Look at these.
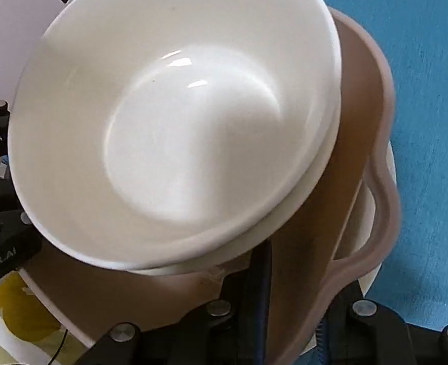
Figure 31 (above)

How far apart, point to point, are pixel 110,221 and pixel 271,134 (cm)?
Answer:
7.1
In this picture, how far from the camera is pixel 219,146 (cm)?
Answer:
11.9
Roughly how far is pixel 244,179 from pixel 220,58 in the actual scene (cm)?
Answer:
5.3
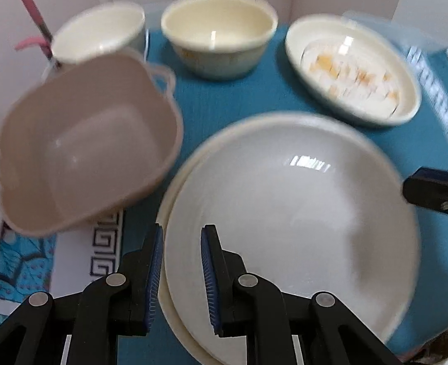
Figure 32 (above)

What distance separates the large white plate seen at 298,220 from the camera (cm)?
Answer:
20.3
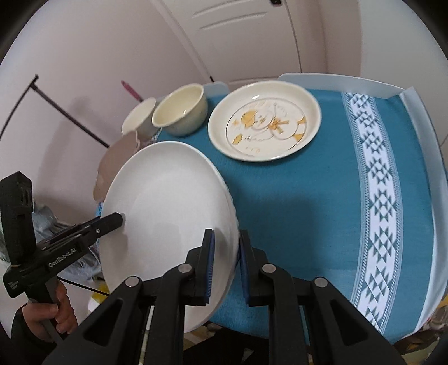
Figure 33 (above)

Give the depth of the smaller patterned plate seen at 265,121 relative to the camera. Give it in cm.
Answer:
25.3
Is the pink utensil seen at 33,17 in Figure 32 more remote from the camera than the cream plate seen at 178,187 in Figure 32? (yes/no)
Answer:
Yes.
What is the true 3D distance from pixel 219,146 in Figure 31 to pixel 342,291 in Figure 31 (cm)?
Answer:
6.9
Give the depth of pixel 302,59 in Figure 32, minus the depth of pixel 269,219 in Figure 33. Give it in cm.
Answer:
7.2
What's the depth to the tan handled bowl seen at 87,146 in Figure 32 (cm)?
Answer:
22.4
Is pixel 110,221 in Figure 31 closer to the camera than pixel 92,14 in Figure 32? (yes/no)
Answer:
Yes.
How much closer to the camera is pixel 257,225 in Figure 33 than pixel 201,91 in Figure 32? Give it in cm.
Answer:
6.4
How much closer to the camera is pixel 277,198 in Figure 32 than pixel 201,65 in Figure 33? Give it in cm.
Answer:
91.0
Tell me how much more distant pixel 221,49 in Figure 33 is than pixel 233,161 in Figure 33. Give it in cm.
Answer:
70.1
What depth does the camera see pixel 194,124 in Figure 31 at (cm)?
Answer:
12.4
